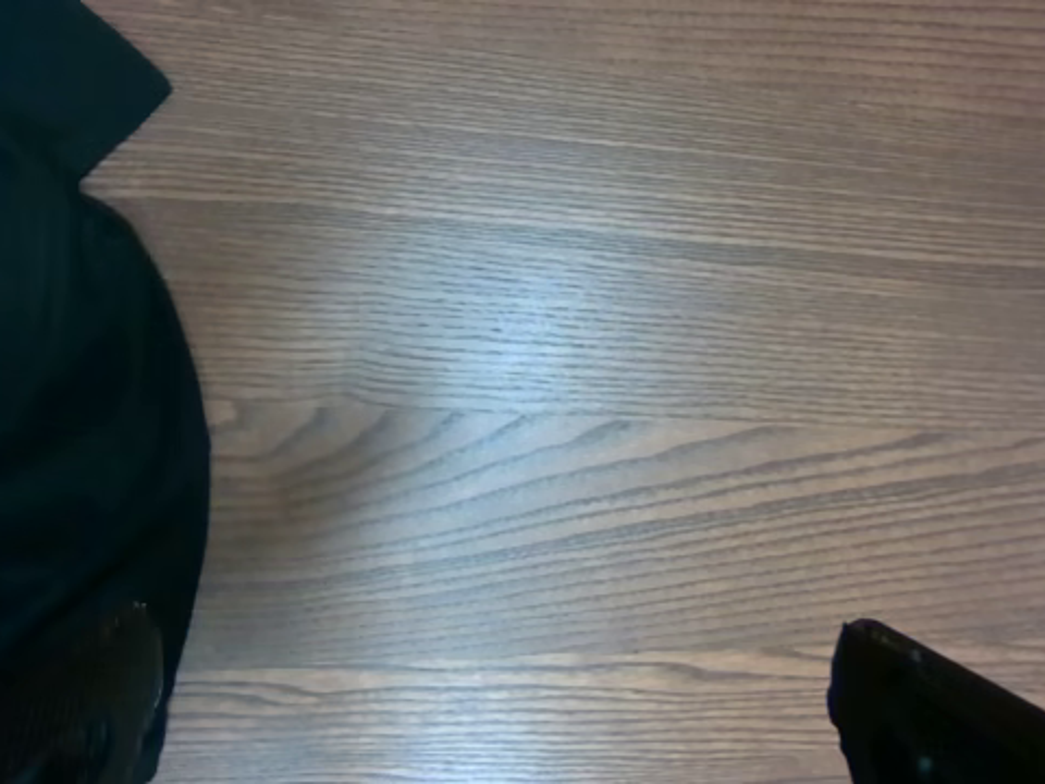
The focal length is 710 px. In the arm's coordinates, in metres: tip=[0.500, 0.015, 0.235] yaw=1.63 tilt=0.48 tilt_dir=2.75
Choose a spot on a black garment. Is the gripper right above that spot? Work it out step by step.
Black garment: pixel (7, 434)
Going straight down, the gripper lands at: (385, 452)
Gap right in the image ≈ -0.155 m
Gap up in the image ≈ 0.010 m
Image right, in the arm's axes = (cos(yaw), sin(yaw)) = (cos(1.63), sin(1.63)) = (-0.059, 0.998)
Image up, in the arm's axes = (-sin(yaw), cos(yaw)) = (-0.998, -0.059)
Move = gap right × image right + gap up × image up = -0.155 × (-0.059, 0.998) + 0.010 × (-0.998, -0.059) = (-0.001, -0.155) m
Goal = tip + move = (0.500, 0.015) + (-0.001, -0.155) = (0.499, -0.140) m
Length of the move = √((-0.001)² + (-0.155)²) = 0.155 m
Lined up (within 0.02 m)? 0.155 ≥ 0.02, so no
